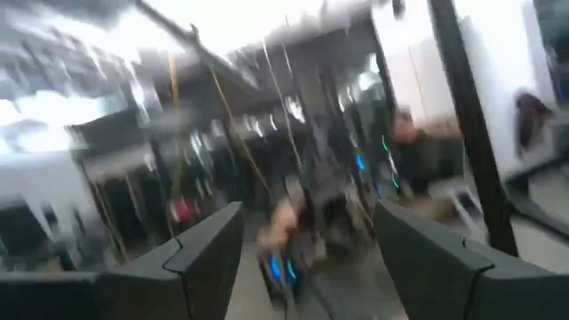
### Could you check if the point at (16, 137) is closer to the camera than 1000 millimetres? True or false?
false

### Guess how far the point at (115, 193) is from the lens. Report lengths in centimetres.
387.1 centimetres

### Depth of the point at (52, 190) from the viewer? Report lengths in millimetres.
3444 millimetres

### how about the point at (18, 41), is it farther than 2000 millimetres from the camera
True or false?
true

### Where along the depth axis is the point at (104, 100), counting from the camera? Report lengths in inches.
144.8 inches

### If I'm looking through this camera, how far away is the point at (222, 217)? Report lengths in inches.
3.5 inches

